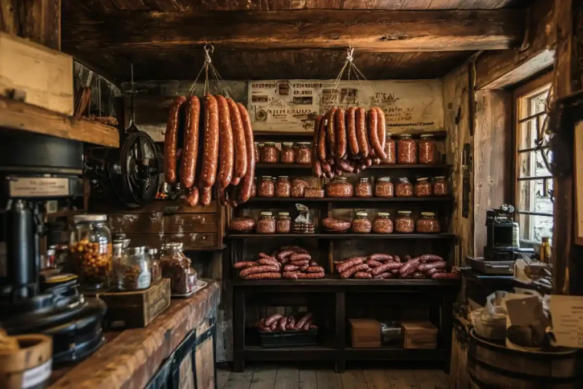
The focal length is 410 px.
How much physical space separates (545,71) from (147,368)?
3.09 meters

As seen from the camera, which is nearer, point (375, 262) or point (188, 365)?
point (188, 365)

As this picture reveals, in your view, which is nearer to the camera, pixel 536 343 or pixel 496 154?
pixel 536 343

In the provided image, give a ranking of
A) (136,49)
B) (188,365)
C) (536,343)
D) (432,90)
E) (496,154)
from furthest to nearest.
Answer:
1. (432,90)
2. (496,154)
3. (136,49)
4. (188,365)
5. (536,343)

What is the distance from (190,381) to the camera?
2004 mm

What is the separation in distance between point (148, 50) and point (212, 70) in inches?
44.2

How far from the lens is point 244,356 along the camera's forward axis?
3.73 meters

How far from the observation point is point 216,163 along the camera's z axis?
6.95 feet

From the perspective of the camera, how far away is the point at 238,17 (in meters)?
2.67

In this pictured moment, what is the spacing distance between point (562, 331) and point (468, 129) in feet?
7.22

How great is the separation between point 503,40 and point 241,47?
1.73 m

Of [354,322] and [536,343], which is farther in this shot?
[354,322]

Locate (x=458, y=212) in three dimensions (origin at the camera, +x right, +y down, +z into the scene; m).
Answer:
(1.53, 0.16, 3.76)

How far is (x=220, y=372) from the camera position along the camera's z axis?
3740 millimetres

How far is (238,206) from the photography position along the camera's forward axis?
4.21 m

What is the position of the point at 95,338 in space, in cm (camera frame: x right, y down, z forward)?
(-67, 49, 141)

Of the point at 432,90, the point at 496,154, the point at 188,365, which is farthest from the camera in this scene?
the point at 432,90

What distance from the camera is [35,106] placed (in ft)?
4.76

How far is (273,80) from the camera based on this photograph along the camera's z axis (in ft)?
13.7

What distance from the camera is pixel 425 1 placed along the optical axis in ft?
8.45

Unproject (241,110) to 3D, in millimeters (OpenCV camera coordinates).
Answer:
(-279, -469, 2301)

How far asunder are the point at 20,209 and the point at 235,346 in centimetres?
277

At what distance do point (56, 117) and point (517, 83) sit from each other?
322 cm
